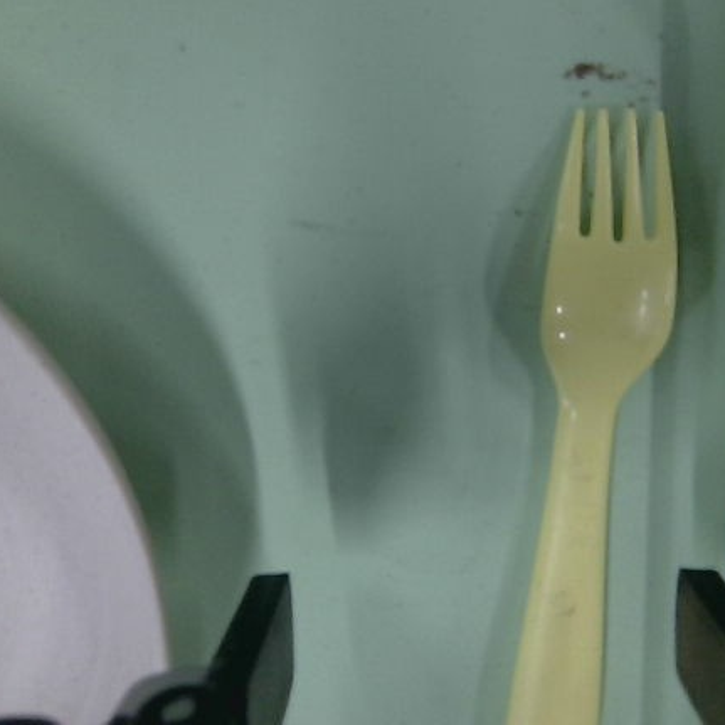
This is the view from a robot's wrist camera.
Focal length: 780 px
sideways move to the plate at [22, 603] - left: 0.10 m
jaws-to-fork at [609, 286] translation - right: 0.02 m; up: 0.07 m; forward: 0.00 m
